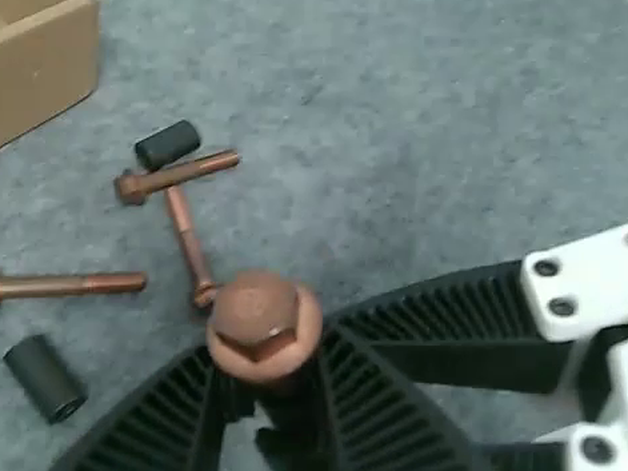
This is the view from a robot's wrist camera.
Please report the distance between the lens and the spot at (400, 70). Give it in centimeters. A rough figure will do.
45 centimeters
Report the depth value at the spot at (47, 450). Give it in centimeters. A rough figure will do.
24 centimeters
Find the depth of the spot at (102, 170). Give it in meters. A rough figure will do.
0.32 meters
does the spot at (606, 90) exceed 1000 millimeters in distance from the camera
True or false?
false
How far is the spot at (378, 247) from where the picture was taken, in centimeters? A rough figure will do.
35 centimeters
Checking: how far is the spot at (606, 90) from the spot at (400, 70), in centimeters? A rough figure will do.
19 centimeters
